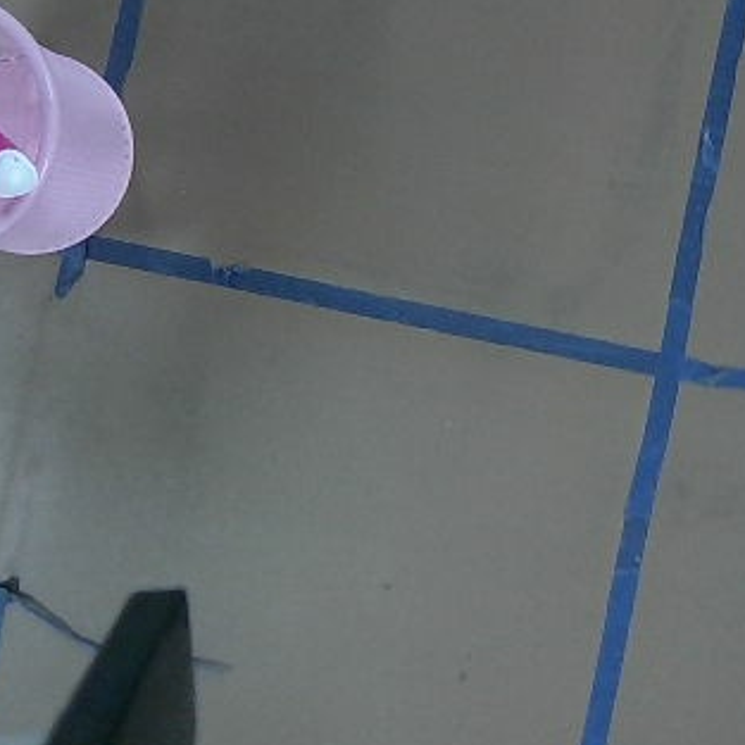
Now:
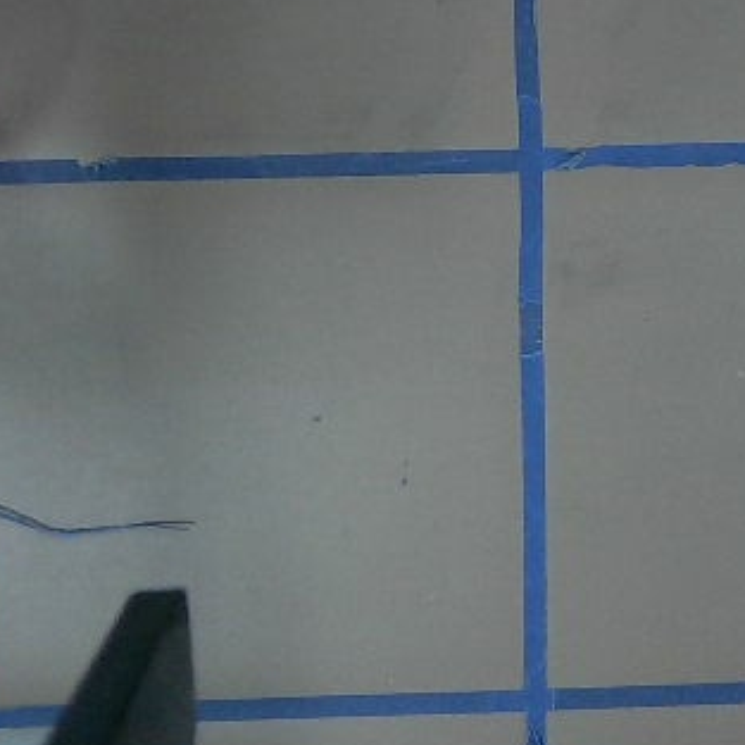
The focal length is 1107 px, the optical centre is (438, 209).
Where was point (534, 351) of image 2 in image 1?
[630, 568]
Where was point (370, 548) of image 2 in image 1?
[409, 742]
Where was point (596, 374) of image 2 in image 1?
[690, 610]
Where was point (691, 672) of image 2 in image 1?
out of view
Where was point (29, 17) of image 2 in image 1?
[200, 109]
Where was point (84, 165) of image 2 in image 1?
[216, 267]
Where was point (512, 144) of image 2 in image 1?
[654, 345]
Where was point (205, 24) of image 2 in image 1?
[372, 155]
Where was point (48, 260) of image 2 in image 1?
[154, 355]
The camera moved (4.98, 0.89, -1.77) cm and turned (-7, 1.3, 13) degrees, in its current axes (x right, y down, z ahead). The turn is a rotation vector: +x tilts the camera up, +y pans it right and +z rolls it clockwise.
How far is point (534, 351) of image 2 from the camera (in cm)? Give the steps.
In image 1: (630, 568)
Lens distortion: small
Without the rotation = (630, 568) rotated by (7, -1.3, -13) degrees = (658, 376)
Parallax in x = 658 - 534 = 124 px
Pixels from centre = 658 - 438 = 220 px
Depth = (focal length * move right - pixels from centre * move ahead) / parallax = (1107 * 4.98 - 220 * (-1.77)) / 124 = (5512.86 - (-389.4)) / 124 = 5902.26 / 124 = 47.6 cm
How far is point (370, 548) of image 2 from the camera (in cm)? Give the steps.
In image 1: (409, 742)
Lens distortion: small
Without the rotation = (409, 742) rotated by (7, -1.3, -13) degrees = (486, 581)
Parallax in x = 486 - 370 = 116 px
Pixels from centre = 486 - 438 = 48 px
Depth = (focal length * move right - pixels from centre * move ahead) / parallax = (1107 * 4.98 - 48 * (-1.77)) / 116 = (5512.86 - (-84.96)) / 116 = 5597.82 / 116 = 48.3 cm
